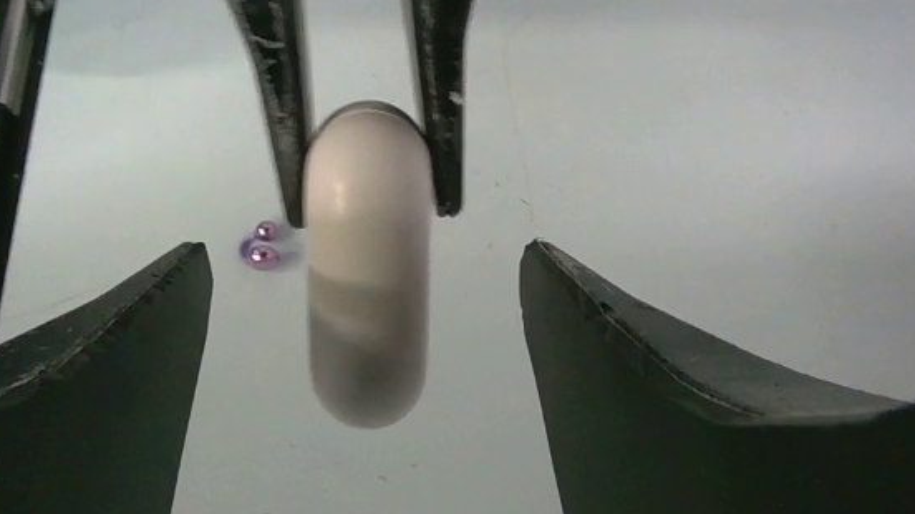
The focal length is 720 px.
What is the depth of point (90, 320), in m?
0.099
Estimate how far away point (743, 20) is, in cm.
48.0
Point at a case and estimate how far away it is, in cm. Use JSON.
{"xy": [367, 256], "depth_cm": 12.7}
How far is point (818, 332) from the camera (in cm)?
40.3
